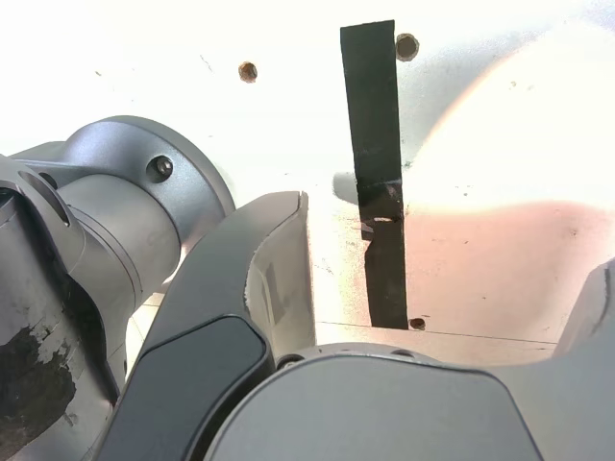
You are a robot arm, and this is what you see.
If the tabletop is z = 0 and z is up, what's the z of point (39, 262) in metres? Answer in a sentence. Relative to the tabletop, the height of point (39, 262) is 0.088 metres.
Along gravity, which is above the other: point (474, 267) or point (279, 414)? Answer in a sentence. The one that's higher is point (279, 414).
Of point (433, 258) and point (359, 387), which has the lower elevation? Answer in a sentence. The one that's lower is point (433, 258).
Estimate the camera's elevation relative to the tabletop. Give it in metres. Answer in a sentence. The camera is 0.158 metres above the tabletop.
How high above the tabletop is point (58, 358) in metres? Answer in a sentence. Measured up from the tabletop, point (58, 358) is at 0.099 metres.
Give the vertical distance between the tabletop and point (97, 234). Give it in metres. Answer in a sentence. Point (97, 234) is 0.057 metres above the tabletop.
